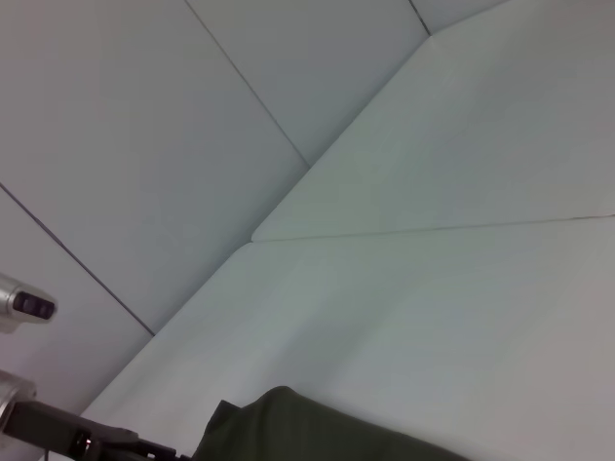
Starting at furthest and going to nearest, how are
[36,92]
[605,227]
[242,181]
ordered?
[242,181] → [36,92] → [605,227]

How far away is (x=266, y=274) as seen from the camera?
31.21 inches

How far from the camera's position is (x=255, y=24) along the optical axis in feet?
3.218

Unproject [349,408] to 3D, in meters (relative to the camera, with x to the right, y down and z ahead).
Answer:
(0.033, 0.142, 0.470)

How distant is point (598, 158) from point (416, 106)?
17.45 inches

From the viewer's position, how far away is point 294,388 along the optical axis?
0.540m

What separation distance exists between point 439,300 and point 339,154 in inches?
20.93

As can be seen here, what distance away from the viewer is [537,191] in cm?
54.0

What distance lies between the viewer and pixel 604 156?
1.690ft

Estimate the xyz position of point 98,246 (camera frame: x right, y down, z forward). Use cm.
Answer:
(-29.5, 2.2, 84.5)

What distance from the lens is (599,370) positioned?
35.3cm

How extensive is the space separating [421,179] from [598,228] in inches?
11.20

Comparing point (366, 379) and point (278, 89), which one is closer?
point (366, 379)

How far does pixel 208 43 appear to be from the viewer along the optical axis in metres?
0.933

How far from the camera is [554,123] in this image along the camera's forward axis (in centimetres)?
61.8

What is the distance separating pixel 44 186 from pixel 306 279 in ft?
1.257

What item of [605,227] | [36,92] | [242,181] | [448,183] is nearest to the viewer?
[605,227]

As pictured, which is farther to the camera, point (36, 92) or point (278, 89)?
point (278, 89)

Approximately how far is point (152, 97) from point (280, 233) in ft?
0.903

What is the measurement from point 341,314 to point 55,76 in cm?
52.2

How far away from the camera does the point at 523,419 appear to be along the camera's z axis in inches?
14.15

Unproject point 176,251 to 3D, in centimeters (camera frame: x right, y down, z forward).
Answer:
(-20.1, 3.3, 91.3)
